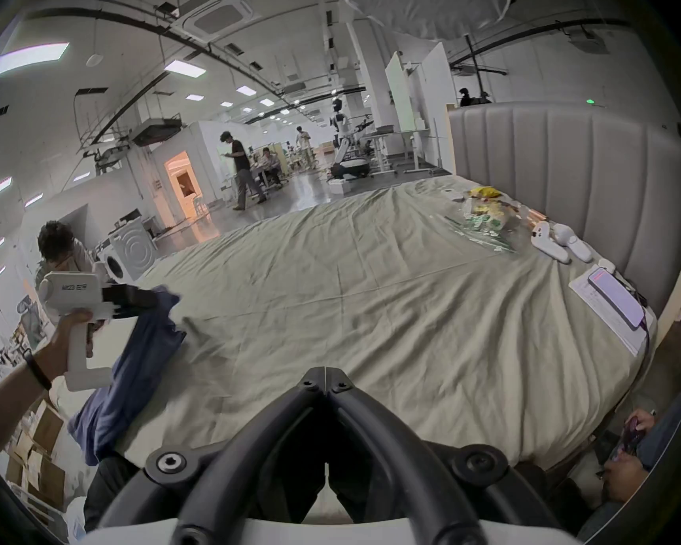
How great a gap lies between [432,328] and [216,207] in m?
7.082

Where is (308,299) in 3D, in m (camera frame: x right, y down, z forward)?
(-0.067, 0.057, 0.465)

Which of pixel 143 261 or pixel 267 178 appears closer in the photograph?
pixel 143 261

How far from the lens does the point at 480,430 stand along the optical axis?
18.3 cm

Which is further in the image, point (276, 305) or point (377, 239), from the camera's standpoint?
point (377, 239)

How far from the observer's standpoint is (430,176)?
304.6cm

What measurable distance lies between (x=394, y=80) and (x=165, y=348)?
483.5 cm

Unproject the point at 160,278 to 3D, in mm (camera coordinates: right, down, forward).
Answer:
(-856, 27, 844)

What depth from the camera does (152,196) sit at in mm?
5383

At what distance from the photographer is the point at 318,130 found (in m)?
6.318

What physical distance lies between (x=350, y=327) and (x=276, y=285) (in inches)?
9.88

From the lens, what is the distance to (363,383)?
28.1 centimetres

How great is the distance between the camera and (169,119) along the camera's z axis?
14.679 ft

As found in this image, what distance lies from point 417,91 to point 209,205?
6462mm

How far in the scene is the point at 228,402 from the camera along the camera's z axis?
28.4 cm

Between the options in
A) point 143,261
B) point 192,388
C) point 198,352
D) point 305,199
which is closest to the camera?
point 192,388

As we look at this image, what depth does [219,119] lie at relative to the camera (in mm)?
5685

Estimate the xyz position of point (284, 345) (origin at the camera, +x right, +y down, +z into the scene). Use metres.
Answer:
(-0.097, 0.128, 0.369)

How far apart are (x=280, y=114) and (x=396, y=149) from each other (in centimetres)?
411.5

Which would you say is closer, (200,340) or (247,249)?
(200,340)

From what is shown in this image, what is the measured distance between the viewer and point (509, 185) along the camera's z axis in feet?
2.054

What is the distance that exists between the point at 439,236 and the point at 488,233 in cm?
13.0

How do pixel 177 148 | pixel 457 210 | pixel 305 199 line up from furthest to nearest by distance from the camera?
pixel 177 148 > pixel 305 199 > pixel 457 210
